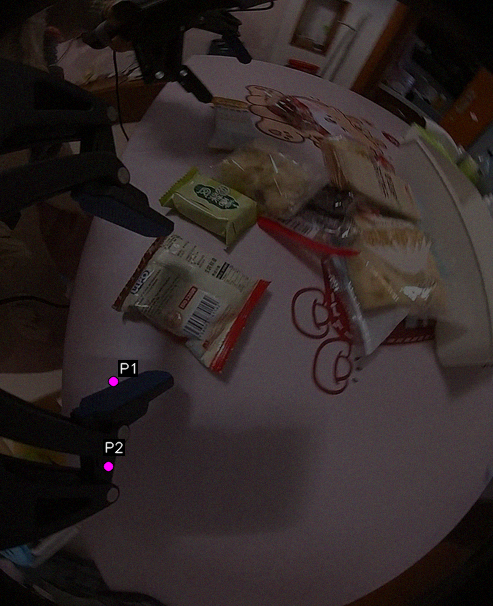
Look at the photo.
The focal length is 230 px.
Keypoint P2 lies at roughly fifty-nine millimetres from the camera.
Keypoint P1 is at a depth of one hundred thirty-one millimetres.
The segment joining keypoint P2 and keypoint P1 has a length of seventy-nine millimetres.
